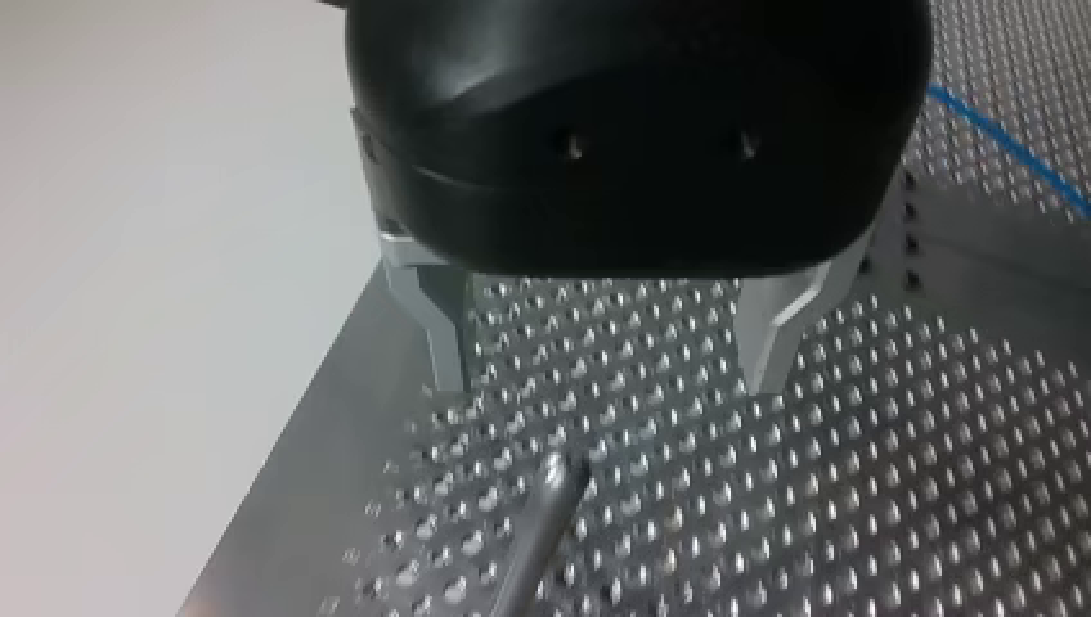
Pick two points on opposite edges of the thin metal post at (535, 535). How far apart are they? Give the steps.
Actual size ≈ 1.2 cm
Edges: (515, 527), (556, 544)
Size in pixels = √((556 - 515)² + (544 - 527)²) = 44 px
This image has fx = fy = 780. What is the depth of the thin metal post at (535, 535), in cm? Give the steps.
Distance = focal length · actual size / size in pixels = 780 · 1.2 / 44 = 21.3 cm
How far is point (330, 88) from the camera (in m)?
0.48
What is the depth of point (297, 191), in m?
0.42
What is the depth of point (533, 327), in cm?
39.3
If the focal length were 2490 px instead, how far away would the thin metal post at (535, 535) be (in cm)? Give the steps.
Distance = focal length · actual size / size in pixels = 2490 · 1.2 / 44 = 67.9 cm
